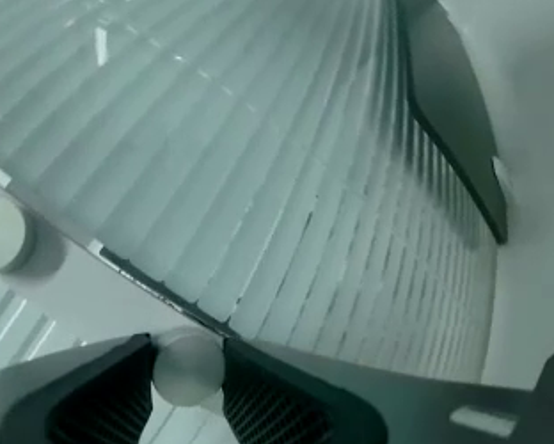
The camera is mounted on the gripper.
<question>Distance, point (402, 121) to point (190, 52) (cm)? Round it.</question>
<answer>I get 24 cm.</answer>
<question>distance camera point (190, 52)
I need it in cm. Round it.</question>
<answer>About 17 cm from the camera.</answer>
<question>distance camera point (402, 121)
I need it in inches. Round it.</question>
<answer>The camera is 12 in from point (402, 121).</answer>
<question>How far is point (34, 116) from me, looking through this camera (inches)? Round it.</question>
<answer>The depth is 4 in.</answer>
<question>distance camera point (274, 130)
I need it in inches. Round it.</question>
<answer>8 in or so.</answer>
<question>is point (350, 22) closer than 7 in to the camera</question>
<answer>No.</answer>
